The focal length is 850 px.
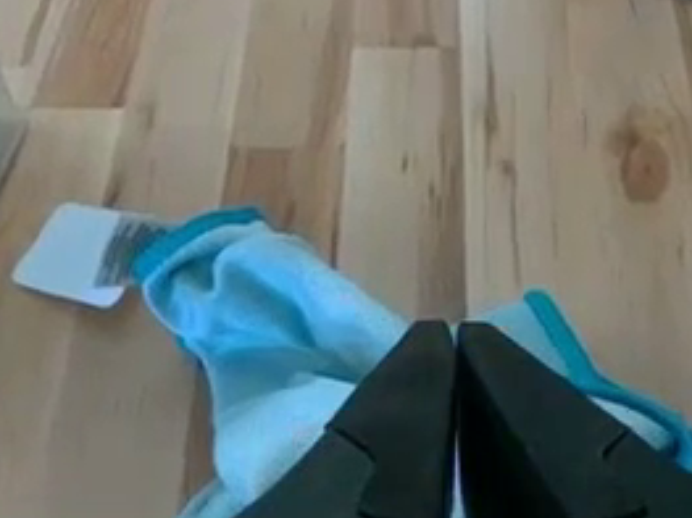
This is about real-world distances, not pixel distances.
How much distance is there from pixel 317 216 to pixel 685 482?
247 millimetres

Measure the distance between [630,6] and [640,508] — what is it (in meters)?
0.32

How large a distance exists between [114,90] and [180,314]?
0.14m

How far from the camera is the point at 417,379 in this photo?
0.276 ft

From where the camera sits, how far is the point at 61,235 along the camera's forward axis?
0.31 m

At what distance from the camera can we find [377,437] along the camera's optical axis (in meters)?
0.07

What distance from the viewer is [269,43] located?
34.8 cm

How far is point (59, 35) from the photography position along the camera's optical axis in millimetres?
359

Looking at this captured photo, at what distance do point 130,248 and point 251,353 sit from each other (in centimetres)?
4.7

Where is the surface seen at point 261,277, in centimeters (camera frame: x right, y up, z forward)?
(-2.1, -0.4, 21.8)

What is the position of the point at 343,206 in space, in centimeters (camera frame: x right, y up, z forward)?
(-0.1, 1.9, 30.8)

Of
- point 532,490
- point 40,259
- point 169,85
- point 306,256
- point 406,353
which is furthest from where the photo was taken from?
point 169,85

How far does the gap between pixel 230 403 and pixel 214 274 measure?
3.4cm

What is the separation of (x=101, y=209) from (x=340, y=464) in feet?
0.87

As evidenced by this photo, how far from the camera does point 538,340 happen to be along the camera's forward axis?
249 mm

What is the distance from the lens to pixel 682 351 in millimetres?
272

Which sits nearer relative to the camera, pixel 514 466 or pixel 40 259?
pixel 514 466

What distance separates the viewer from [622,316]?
0.915ft

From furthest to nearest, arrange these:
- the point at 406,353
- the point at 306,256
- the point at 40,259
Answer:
the point at 40,259 → the point at 306,256 → the point at 406,353

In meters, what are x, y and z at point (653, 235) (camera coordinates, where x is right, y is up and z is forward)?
(0.107, 0.008, 0.292)

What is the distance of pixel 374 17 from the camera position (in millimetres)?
350

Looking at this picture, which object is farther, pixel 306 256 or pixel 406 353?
pixel 306 256

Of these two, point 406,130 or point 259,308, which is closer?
point 259,308
